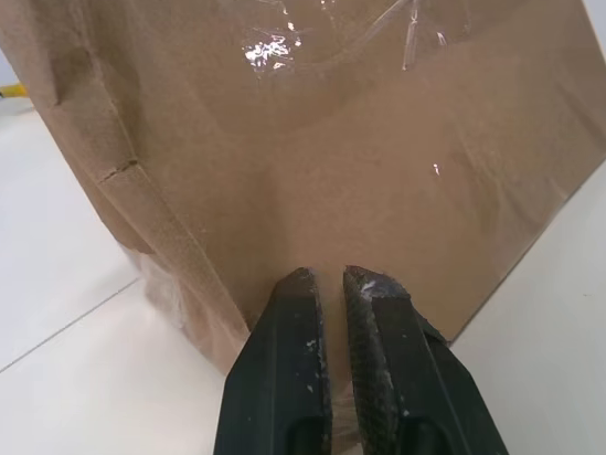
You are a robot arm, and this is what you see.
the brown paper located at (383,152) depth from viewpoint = 13 cm
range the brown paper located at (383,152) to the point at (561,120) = 11 cm
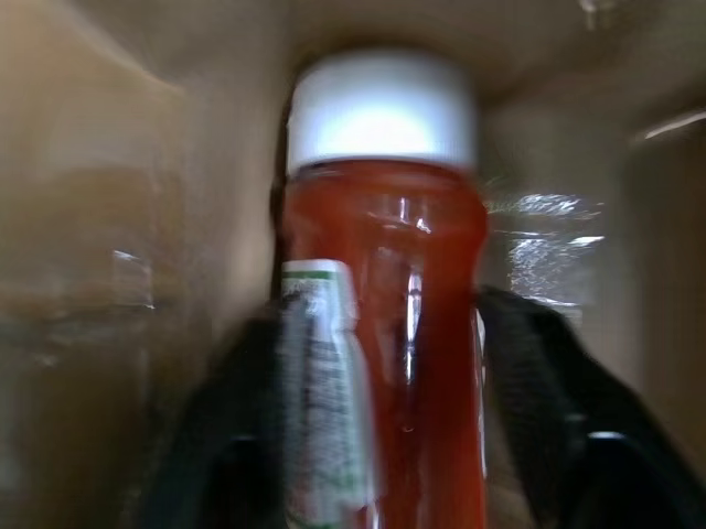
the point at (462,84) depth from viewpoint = 10 cm
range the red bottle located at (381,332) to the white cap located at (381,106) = 5 cm
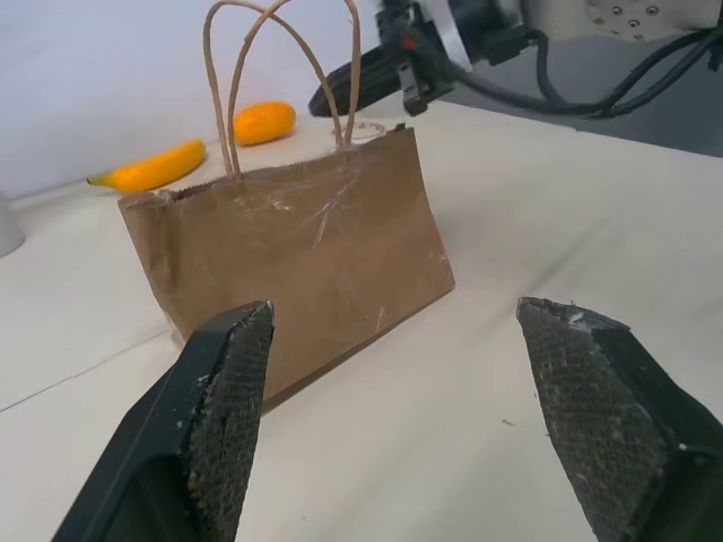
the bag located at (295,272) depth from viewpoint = 26 cm
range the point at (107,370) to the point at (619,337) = 33 cm
